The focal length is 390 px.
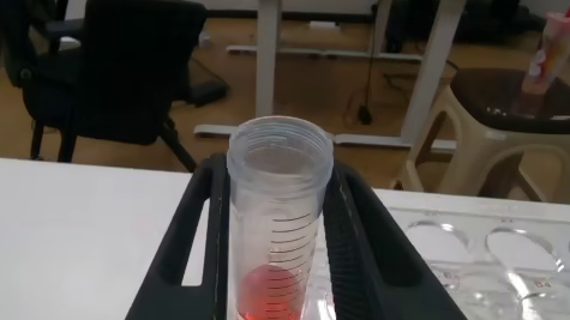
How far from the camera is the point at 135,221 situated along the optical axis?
27.0 cm

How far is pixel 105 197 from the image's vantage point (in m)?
0.288

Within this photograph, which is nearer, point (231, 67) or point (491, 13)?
point (231, 67)

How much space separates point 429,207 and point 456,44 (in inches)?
107.32

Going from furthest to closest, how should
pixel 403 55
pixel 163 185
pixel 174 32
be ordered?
pixel 403 55, pixel 174 32, pixel 163 185

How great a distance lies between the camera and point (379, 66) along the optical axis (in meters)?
2.344

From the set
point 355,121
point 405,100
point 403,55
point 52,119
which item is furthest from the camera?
point 403,55

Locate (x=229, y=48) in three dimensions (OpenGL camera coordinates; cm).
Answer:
(-34.6, 68.5, -242.7)

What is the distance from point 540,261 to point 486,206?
0.132 m

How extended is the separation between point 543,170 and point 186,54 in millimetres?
1437

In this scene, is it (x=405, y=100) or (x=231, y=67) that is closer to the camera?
(x=405, y=100)

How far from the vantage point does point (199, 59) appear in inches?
91.42

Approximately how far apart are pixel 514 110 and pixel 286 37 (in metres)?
1.931

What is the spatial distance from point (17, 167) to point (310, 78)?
1.952 meters

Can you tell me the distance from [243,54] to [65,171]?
2201 mm

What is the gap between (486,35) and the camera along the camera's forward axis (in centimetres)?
279.8

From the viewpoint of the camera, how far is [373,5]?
2.937m

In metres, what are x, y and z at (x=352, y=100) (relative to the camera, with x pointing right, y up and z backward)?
(0.328, 0.296, -2.010)

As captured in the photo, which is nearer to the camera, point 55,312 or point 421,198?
point 55,312

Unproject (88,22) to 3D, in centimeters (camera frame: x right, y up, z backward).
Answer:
(-37.8, 26.6, -72.8)

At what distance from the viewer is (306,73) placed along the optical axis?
2.228m

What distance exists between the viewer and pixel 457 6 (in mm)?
1342

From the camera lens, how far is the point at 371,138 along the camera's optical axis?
5.457 ft
